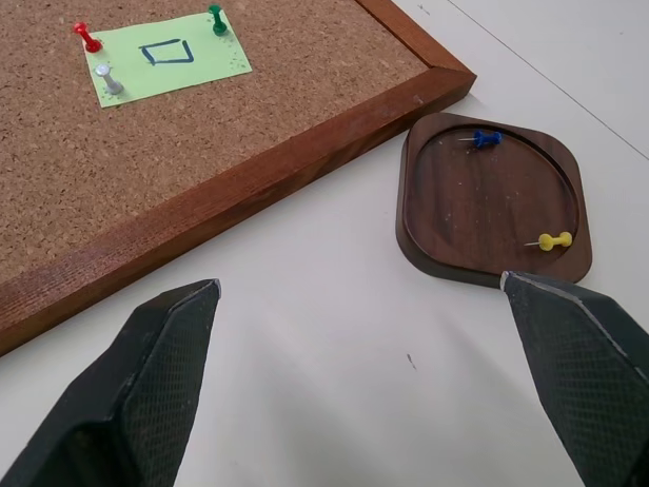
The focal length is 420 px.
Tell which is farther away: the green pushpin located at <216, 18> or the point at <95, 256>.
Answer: The green pushpin located at <216, 18> is further.
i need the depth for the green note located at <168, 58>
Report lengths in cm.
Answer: Depth: 21.0cm.
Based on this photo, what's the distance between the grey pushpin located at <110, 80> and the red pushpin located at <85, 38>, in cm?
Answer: The distance is about 3.2cm.
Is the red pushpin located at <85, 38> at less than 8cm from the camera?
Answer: No.
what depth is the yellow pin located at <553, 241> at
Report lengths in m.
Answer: About 0.183m from the camera.
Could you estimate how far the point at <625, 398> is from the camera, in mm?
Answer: That's 62mm.
